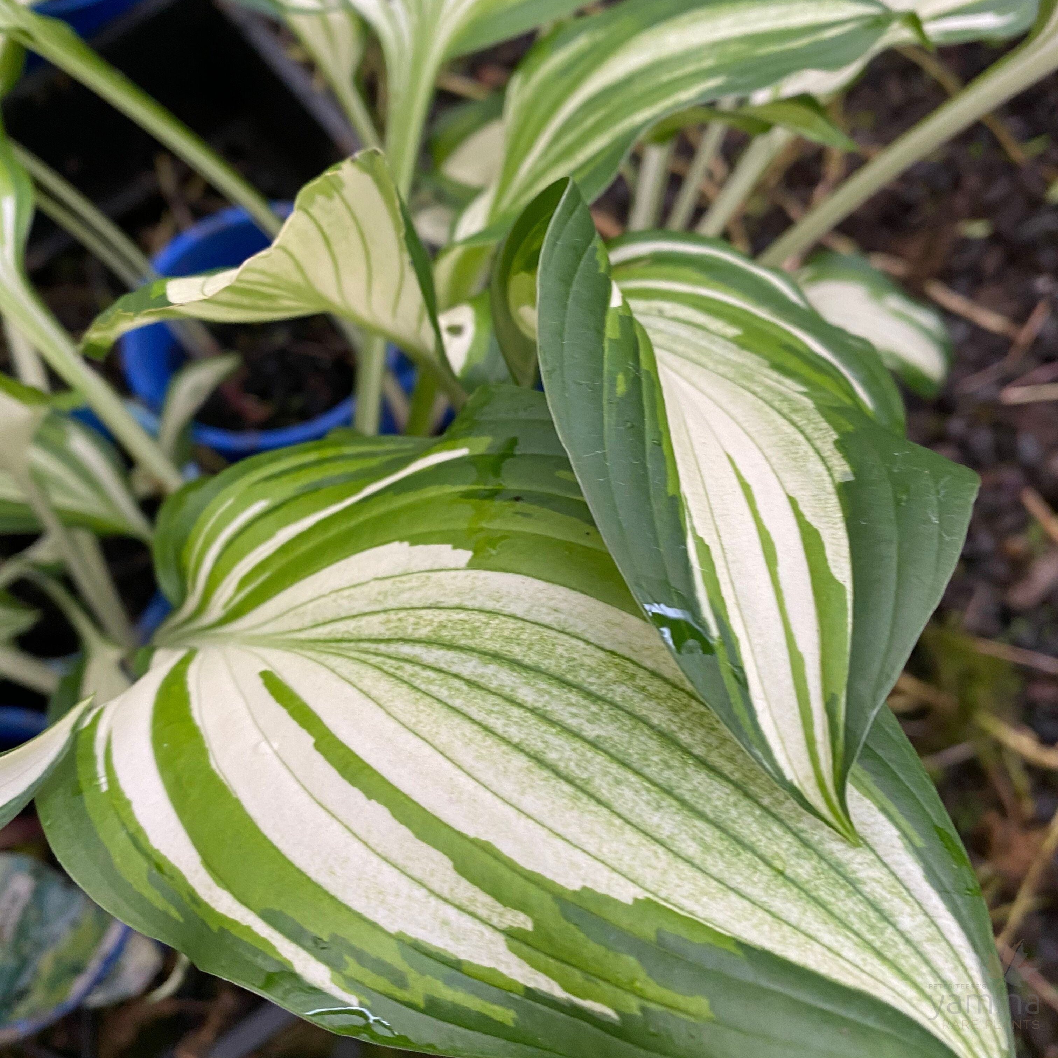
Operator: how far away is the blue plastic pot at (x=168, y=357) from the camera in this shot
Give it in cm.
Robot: 49.0
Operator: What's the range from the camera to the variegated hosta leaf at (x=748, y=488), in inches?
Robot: 10.3
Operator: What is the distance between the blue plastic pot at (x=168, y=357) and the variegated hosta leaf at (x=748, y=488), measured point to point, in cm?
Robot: 30.5
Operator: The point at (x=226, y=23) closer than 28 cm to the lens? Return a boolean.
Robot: False
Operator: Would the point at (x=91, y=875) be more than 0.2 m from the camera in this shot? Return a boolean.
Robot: True
